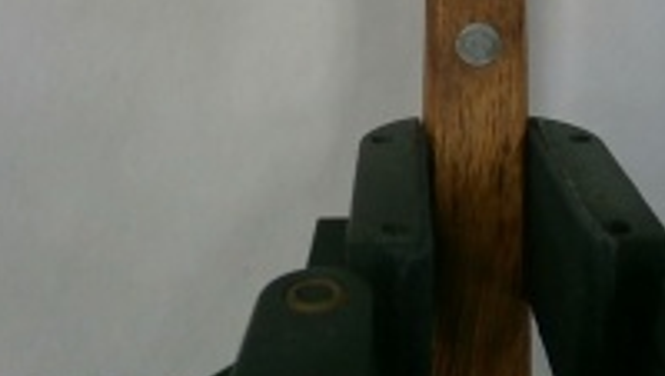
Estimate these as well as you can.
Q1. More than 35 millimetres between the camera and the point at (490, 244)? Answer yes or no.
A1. Yes.

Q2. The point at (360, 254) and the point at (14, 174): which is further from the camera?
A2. The point at (14, 174).

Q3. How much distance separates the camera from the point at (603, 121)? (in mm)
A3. 122 millimetres.

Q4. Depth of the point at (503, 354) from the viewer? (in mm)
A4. 87 millimetres.

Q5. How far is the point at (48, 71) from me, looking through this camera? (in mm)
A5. 134 millimetres.

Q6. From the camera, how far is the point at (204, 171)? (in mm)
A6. 131 millimetres.

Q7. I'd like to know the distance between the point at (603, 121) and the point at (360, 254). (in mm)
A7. 70 millimetres.

